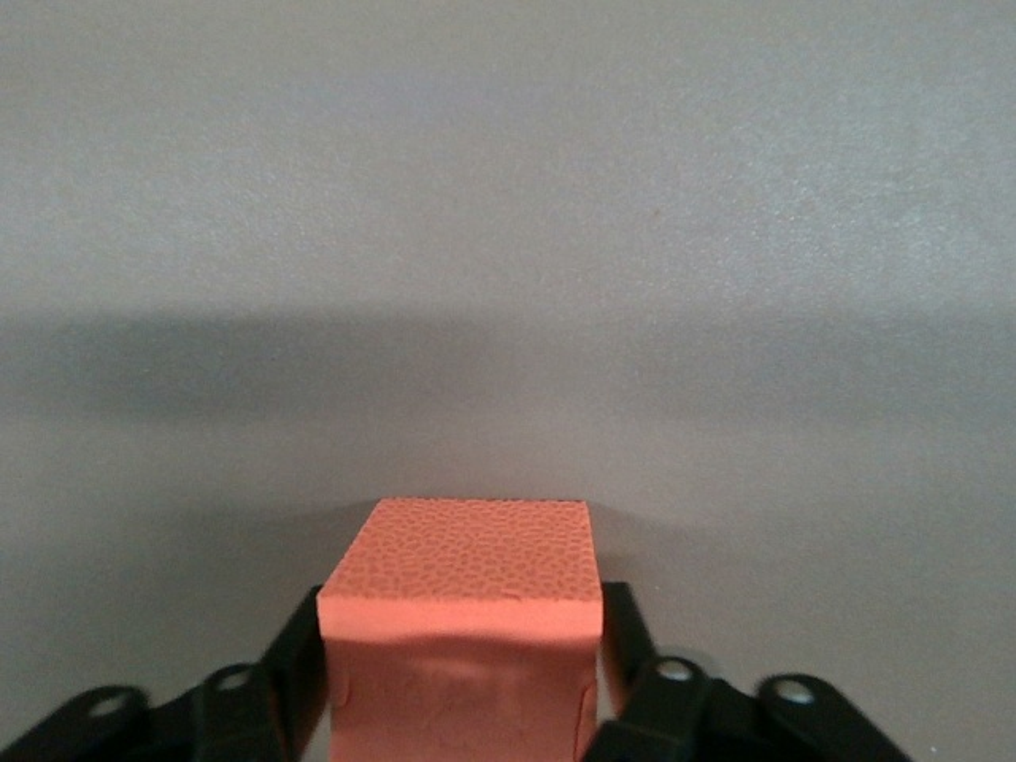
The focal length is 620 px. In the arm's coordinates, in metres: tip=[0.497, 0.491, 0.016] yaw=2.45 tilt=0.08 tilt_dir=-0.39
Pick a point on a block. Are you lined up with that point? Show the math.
Block: pixel (461, 607)
Where the gripper would land: (471, 607)
Offset right in the picture ≈ 0.004 m
Offset up in the picture ≈ 0.020 m
Picture right, in the arm's axes = (cos(yaw), sin(yaw)) = (cos(2.45), sin(2.45)) = (-0.770, 0.638)
Picture up, in the arm's axes = (-sin(yaw), cos(yaw)) = (-0.638, -0.770)
Move = offset right × picture right + offset up × picture up = 0.004 × (-0.770, 0.638) + 0.020 × (-0.638, -0.770) = (-0.016, -0.013) m
Target = tip + move = (0.497, 0.491) + (-0.016, -0.013) = (0.481, 0.478) m
Length of the move = √((-0.016)² + (-0.013)²) = 0.021 m
Lined up (within 0.02 m)? 0.021 ≥ 0.02, so no
